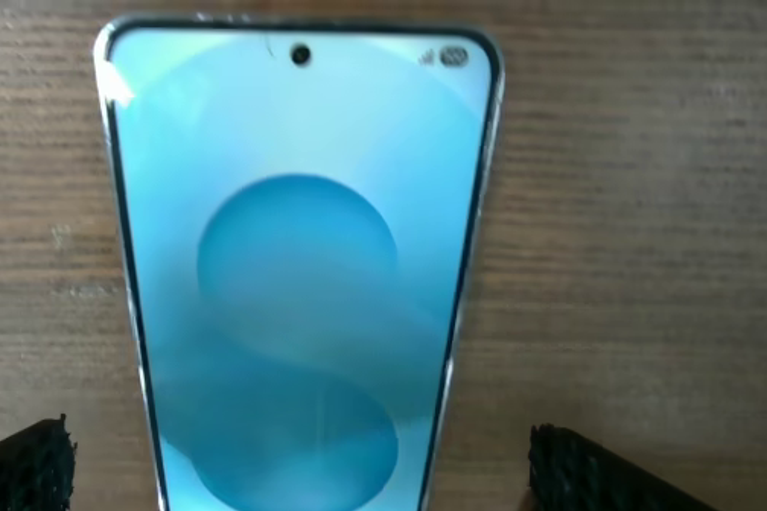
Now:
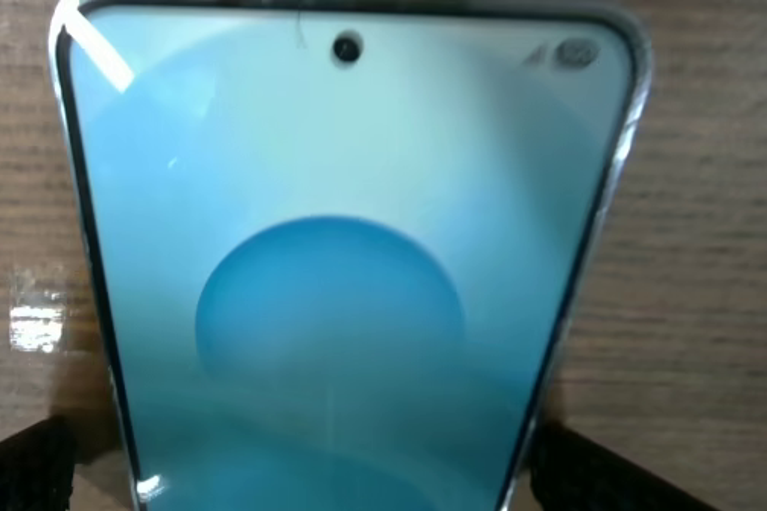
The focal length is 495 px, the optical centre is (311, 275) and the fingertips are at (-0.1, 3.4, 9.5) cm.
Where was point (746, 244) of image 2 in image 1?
[603, 197]
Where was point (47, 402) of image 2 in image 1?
[77, 339]
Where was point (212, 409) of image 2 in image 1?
[209, 334]
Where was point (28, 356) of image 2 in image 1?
[63, 299]
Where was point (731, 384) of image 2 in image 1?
[612, 310]
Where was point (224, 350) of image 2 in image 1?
[218, 284]
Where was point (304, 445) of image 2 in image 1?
[282, 363]
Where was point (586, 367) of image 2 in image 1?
[499, 299]
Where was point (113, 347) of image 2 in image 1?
[135, 289]
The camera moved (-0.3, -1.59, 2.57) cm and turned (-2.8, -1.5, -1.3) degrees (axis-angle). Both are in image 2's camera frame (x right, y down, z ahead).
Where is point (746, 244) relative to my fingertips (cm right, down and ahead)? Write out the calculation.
Same point in image 1: (603, 197)
Lens distortion: small
Without the rotation = (603, 197) rotated by (2.8, 1.5, 1.3) degrees = (625, 178)
Disparity in x = 625 - 746 = -121 px
Pixels from centre = 625 - 311 = 314 px
Depth = (focal length * move right - pixels from centre * move ahead) / disparity = (495 * (-0.3) - 314 * 2.57) / (-121) = (-148.5 - 806.98) / (-121) = -955.48 / (-121) = 7.9 cm
Right of the camera = (x - centre x) * depth / focal length = (746 - 311) * 7.9 / 495 = 6.9 cm
Down from the camera = (y - centre y) * depth / focal length = (244 - 275) * 7.9 / 495 = -0.5 cm
Offset = (right, down, depth) - fingertips = (6.9, -0.5, 7.9) - (-0.1, 3.4, 9.5) = (7.0, -3.9, -1.6) cm
If I closed now, would that point be between the fingertips? no
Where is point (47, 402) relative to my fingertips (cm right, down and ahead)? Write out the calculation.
Same point in image 1: (77, 339)
Lens distortion: small
Without the rotation = (77, 339) rotated by (2.8, 1.5, 1.3) degrees = (93, 309)
Disparity in y = 309 - 402 = -93 px
Pixels from centre = 309 - 275 = 34 px
Depth = (focal length * move down - pixels from centre * move ahead) / disparity = (495 * (-1.59) - 34 * 2.57) / (-93) = (-787.05 - 87.38) / (-93) = -874.43 / (-93) = 9.4 cm
Right of the camera = (x - centre x) * depth / focal length = (47 - 311) * 9.4 / 495 = -5.0 cm
Down from the camera = (y - centre y) * depth / focal length = (402 - 275) * 9.4 / 495 = 2.4 cm
Offset = (right, down, depth) - fingertips = (-5.0, 2.4, 9.4) - (-0.1, 3.4, 9.5) = (-4.9, -1.0, -0.1) cm
If I closed now, would that point be between the fingertips? maybe
